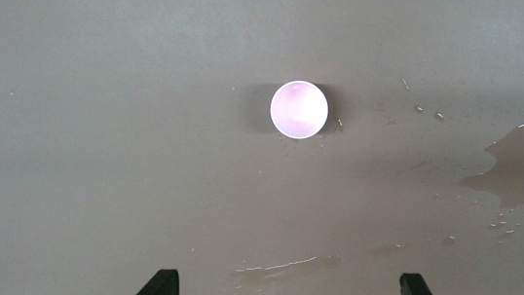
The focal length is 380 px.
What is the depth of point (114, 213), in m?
0.628
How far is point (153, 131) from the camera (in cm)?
59.4
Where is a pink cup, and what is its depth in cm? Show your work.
Position in the image: (299, 108)
Edges: (270, 110), (327, 110)
Size in pixels = 327 − 270 = 57 px
Physical size ≈ 8.3 cm
Depth = focal length × physical size ÷ size in pixels = 380 × 8.3 ÷ 57 = 55.3 cm
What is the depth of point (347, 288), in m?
0.660
